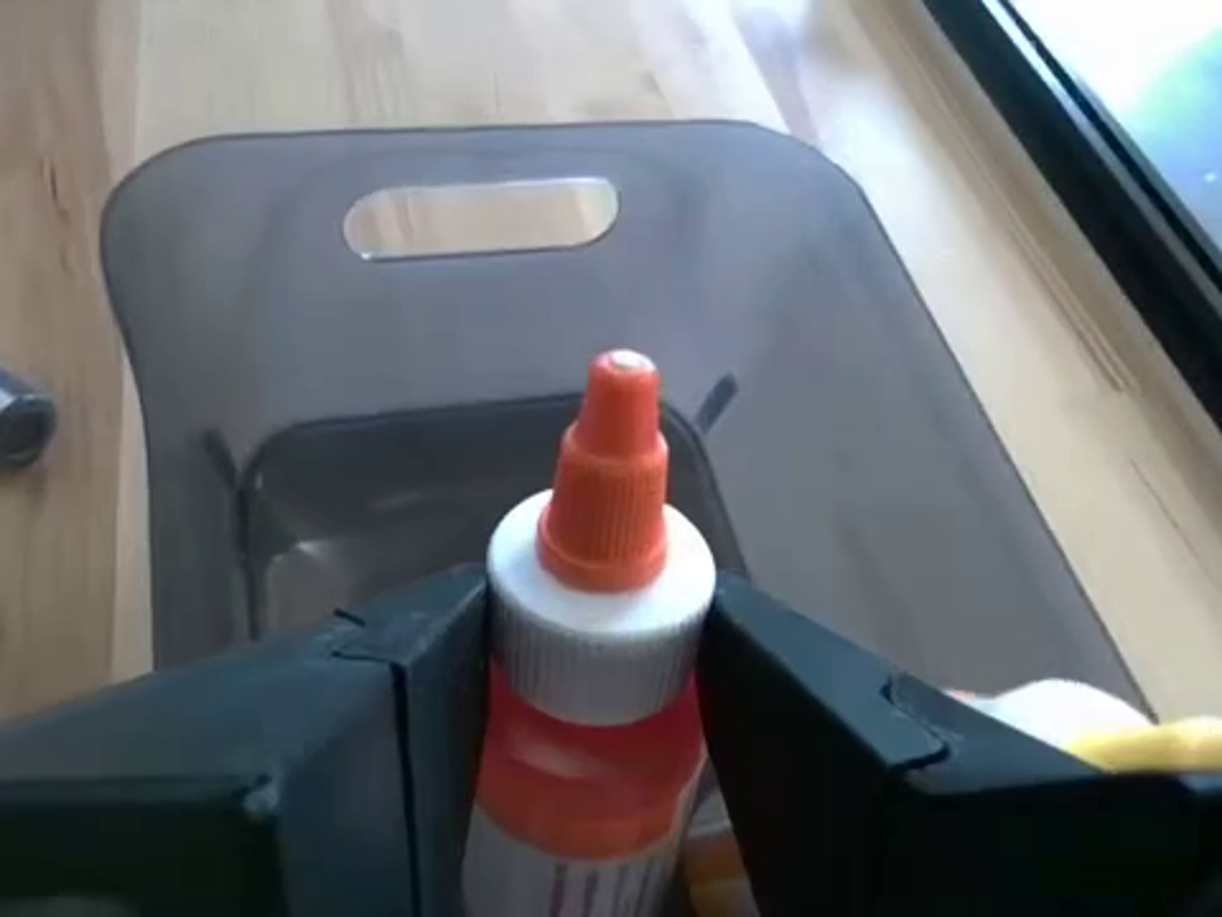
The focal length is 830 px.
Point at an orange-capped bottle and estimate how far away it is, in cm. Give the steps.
Position in the image: (589, 599)
Opposite edges: (492, 628), (695, 643)
Span in the image = sqrt((695 - 492)^2 + (643 - 628)^2) = 204 px
True span ≈ 2.3 cm
Distance from the camera = focal length * true span / span in the image = 830 * 2.3 / 204 = 9.4 cm
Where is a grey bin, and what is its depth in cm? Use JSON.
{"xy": [459, 233], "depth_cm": 24.9}
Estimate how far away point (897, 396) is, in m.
0.242
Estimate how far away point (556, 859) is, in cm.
10.1
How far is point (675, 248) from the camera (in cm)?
25.8
